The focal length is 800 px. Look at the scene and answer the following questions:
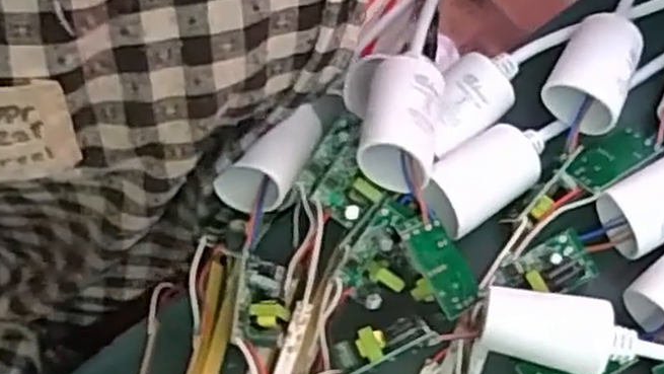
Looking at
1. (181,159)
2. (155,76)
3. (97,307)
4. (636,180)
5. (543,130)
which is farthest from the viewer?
(97,307)

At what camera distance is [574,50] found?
0.317m

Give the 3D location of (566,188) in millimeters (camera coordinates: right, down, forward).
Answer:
(91, 0, 306)

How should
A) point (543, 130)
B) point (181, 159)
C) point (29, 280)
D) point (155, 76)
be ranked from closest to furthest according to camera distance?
point (155, 76) → point (181, 159) → point (543, 130) → point (29, 280)

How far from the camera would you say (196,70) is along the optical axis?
0.770 ft

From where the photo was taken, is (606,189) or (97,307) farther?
(97,307)

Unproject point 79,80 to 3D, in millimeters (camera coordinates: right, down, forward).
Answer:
(-70, -29, 231)

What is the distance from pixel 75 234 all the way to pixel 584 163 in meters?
0.204

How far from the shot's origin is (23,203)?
0.308 m

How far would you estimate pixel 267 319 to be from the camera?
0.964 ft

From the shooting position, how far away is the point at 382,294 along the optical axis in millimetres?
291

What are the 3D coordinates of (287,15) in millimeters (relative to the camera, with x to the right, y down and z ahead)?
(-13, -49, 236)

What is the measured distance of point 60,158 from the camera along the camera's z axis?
249 millimetres

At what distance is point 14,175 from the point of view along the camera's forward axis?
0.820ft

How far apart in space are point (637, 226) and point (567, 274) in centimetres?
3.1

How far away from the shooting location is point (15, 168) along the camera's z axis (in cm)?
24.6

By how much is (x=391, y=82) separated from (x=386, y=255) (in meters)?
0.063

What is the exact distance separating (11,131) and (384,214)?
0.127 meters

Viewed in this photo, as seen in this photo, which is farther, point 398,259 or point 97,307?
point 97,307

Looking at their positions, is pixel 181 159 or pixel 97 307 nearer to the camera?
pixel 181 159

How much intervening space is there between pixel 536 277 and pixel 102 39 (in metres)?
0.167

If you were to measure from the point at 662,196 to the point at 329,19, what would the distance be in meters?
0.142

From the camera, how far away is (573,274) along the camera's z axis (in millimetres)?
292
